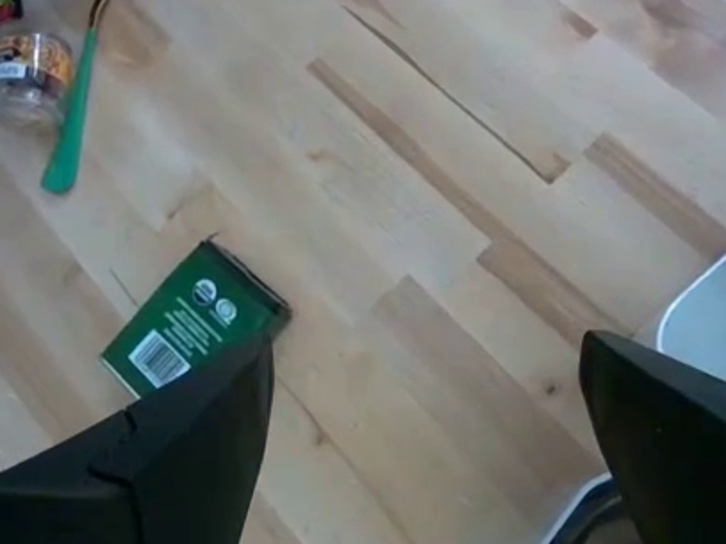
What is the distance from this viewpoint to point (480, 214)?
0.311 meters

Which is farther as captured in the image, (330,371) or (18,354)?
(18,354)

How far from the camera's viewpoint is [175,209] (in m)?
0.344

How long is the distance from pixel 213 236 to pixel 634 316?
23.1 centimetres

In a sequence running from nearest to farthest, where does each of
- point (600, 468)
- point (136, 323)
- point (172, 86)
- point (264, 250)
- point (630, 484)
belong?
point (630, 484), point (600, 468), point (136, 323), point (264, 250), point (172, 86)

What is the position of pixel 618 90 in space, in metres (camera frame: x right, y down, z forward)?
(0.141, -0.100, 0.312)

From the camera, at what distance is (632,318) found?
28.5 centimetres

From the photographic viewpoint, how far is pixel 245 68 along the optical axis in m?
0.357

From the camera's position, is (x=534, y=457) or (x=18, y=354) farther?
(x=18, y=354)

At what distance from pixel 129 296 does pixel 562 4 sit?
0.301m

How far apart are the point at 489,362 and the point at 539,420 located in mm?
37

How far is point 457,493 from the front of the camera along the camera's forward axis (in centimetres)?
28.3

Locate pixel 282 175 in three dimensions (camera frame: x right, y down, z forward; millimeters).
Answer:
(-46, -56, 336)

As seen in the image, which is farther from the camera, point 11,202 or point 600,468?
point 11,202

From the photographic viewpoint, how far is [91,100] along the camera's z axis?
14.60 inches

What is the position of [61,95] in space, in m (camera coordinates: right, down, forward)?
(-0.184, -0.108, 0.360)

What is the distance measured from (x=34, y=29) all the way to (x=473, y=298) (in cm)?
33.9

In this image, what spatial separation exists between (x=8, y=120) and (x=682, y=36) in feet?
1.353

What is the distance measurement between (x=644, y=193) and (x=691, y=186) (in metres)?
0.024

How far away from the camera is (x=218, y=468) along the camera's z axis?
0.081 m

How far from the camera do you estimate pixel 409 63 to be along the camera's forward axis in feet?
1.108

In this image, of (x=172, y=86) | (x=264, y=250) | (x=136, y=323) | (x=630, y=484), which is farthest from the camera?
(x=172, y=86)

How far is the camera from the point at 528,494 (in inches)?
10.91
